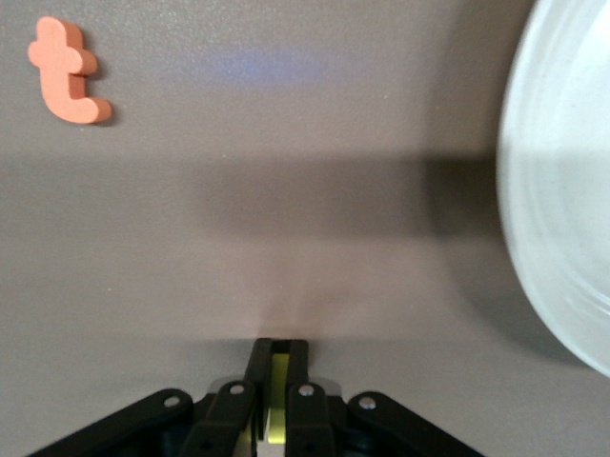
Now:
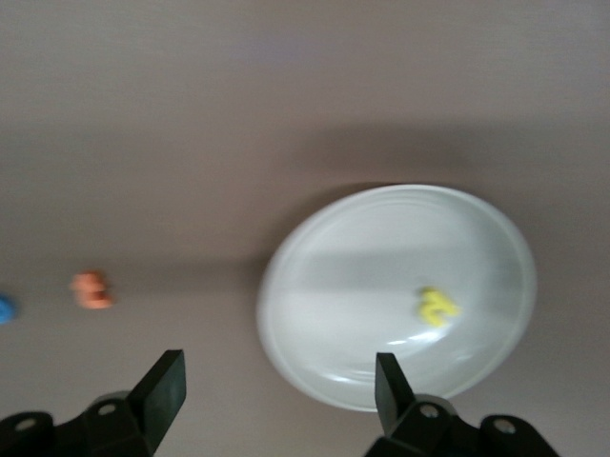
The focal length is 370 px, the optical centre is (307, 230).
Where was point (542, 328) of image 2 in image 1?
out of view
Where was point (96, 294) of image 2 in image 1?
[78, 84]
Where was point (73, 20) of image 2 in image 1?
out of view
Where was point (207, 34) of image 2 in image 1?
out of view
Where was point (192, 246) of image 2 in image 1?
out of view
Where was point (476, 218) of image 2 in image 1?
out of view
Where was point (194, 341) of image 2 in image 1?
[289, 226]
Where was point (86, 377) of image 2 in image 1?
[57, 308]
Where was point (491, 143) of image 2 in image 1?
out of view
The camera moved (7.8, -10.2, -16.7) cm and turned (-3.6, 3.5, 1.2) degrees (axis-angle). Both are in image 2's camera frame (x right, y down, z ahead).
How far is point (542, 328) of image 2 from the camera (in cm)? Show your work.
In image 1: out of view, so can't triangulate
Estimated depth ≈ 31.1 cm
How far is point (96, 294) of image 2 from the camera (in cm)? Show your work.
In image 1: (78, 84)
Lens distortion: small
Corrected for the turn = (78, 84) rotated by (3.6, -3.5, -1.2) degrees = (35, 55)
Parallax in y = 55 − 294 = -239 px
Pixels from centre = 55 − 230 = -175 px
Depth = (focal length × move down − pixels from centre × move ahead) ÷ parallax = (370 × (-10.2) − (-175) × (-16.7)) ÷ (-239) = (-3774 − 2922.5) ÷ (-239) = -6696.5 ÷ (-239) = 28.0 cm
